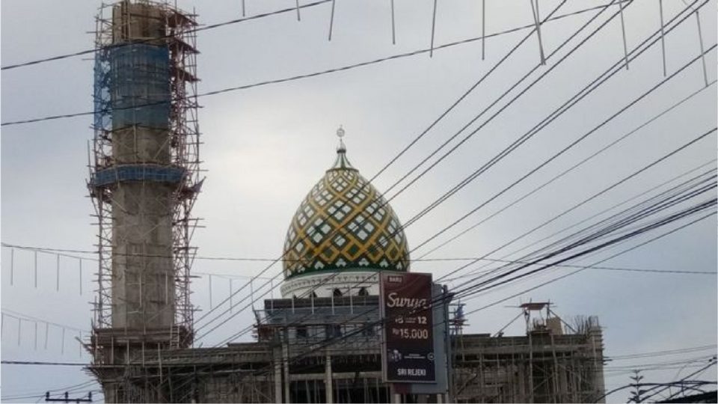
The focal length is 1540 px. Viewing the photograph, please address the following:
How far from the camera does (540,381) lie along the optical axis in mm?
45312

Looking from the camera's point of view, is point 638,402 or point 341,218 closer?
point 638,402

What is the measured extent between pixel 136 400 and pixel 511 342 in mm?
11127

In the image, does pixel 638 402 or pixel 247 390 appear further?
pixel 247 390

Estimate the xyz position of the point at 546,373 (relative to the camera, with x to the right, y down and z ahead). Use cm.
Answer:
(546, 500, 4491)

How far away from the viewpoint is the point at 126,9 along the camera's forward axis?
5166 centimetres

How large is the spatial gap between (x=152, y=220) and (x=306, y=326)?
24.9 feet

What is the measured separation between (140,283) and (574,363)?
14.5m

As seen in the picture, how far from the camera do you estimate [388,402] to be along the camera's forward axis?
45031 millimetres

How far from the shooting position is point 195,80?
52.4 meters

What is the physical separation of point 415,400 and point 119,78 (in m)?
15.1

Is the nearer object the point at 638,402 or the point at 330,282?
the point at 638,402

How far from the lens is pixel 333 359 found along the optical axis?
4491 centimetres

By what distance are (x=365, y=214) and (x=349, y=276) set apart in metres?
2.06

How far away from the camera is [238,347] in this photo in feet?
149

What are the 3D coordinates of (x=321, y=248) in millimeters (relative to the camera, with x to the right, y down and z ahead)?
(-1198, 1513, 49875)

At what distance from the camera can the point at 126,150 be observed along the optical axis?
50.2 m

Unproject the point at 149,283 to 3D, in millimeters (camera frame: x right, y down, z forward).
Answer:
(-6780, 2656, 49969)

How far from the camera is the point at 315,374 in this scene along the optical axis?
1772 inches

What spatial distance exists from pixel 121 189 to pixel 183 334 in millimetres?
5127

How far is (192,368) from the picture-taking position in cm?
4506
